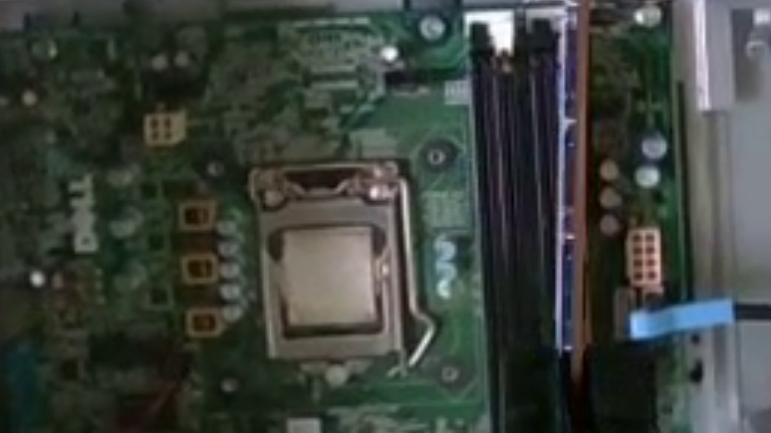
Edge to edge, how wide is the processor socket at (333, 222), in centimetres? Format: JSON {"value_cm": 5.1}
